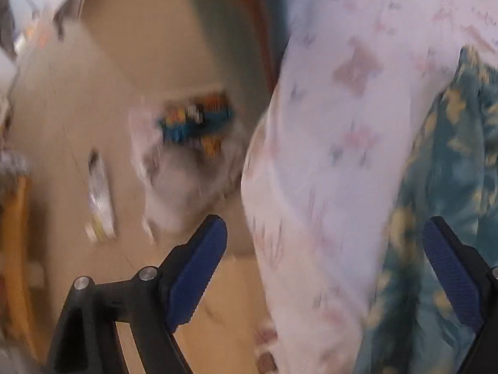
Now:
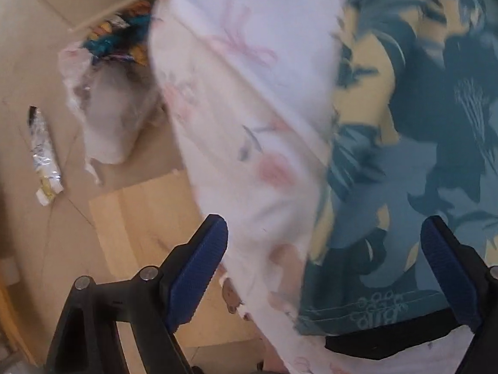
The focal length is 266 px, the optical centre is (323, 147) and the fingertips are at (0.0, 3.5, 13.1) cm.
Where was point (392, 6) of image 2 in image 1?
[432, 204]
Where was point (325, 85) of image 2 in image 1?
[373, 268]
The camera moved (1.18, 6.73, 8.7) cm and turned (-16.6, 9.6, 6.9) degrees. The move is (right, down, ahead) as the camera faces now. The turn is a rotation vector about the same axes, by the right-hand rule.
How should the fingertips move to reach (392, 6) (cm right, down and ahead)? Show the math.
Same point in image 1: (432, 204)
Lens distortion: too large to triangulate
Depth ≈ 14.2 cm
Right of the camera ≈ 4.2 cm
Down from the camera ≈ -8.6 cm
From the fingertips = (right, down, depth) - fingertips = (4.2, -8.6, 14.2) - (0.0, 3.5, 13.1) = (4.2, -12.1, 1.1) cm
Would the fingertips close on that exact spot? no
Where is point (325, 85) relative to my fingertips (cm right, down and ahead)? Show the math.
Same point in image 1: (373, 268)
Lens distortion: too large to triangulate
Depth ≈ 14.4 cm
Right of the camera = (x - centre x) · depth / focal length = (325 - 323) · 14.4 / 266 = 0.1 cm
Down from the camera = (y - centre y) · depth / focal length = (85 - 147) · 14.4 / 266 = -3.4 cm
From the fingertips = (right, down, depth) - fingertips = (0.1, -3.4, 14.4) - (0.0, 3.5, 13.1) = (0.1, -6.9, 1.3) cm
Would the fingertips close on that exact spot? no
